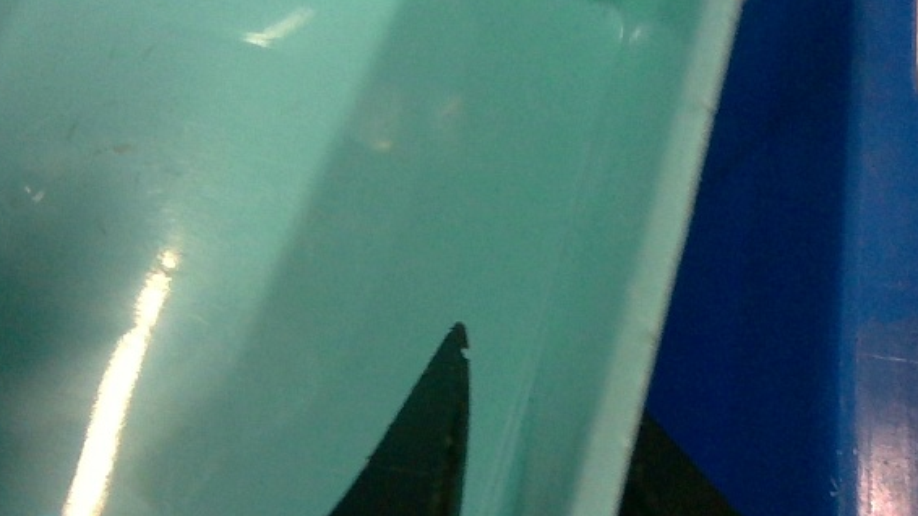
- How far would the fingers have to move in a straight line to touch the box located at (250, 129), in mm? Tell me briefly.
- Distance from the claw tips to the box located at (250, 129) is estimated at 109 millimeters.
